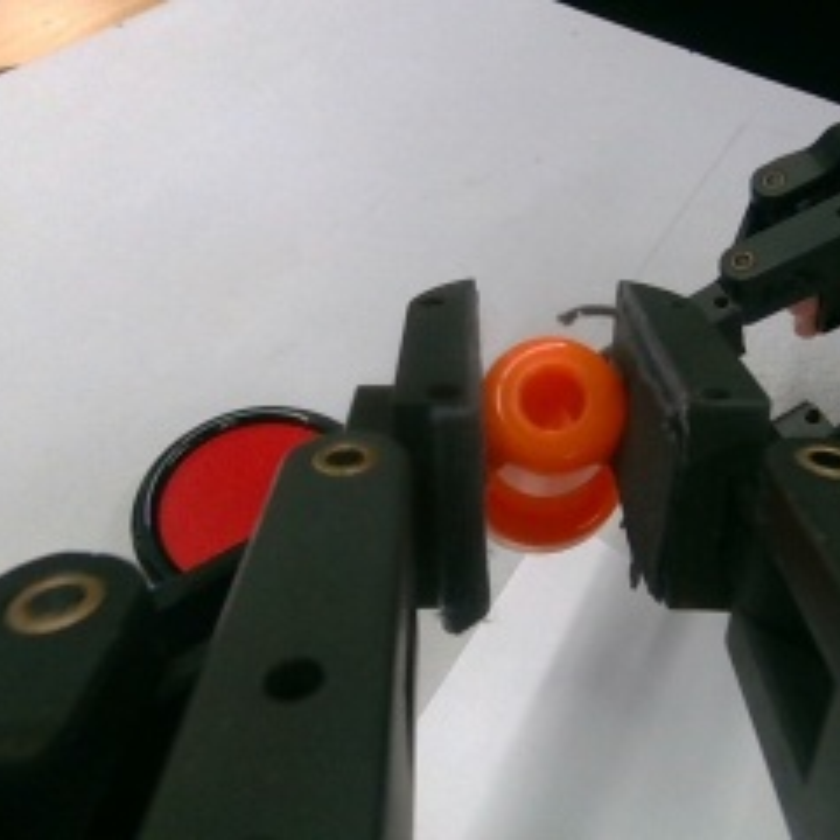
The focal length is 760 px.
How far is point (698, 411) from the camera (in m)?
0.081
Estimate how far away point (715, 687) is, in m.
0.205
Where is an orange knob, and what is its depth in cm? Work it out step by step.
Pixel: (551, 386)
Edge pixels: (554, 341), (554, 547)
Apparent size = 547 − 341 = 206 px
Actual size ≈ 2.9 cm
Distance from the camera = focal length × actual size / apparent size = 760 × 2.9 / 206 = 10.7 cm
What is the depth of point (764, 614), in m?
0.079
